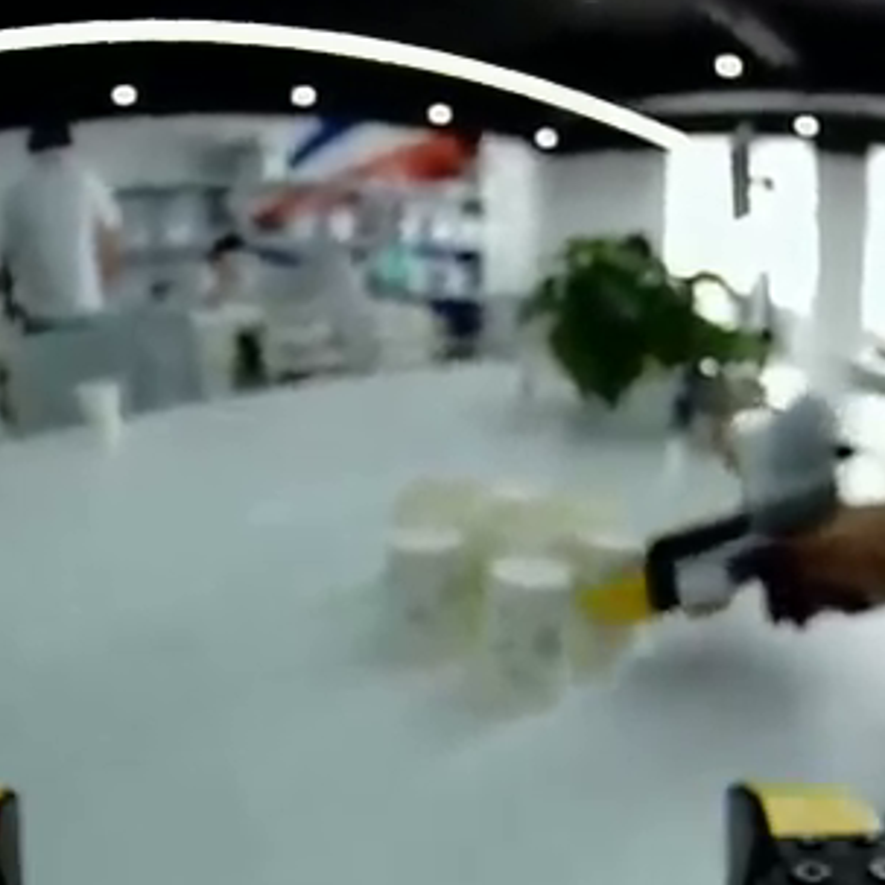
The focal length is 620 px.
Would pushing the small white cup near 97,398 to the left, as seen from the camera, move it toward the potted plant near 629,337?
no
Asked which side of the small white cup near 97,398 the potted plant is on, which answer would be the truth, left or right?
right
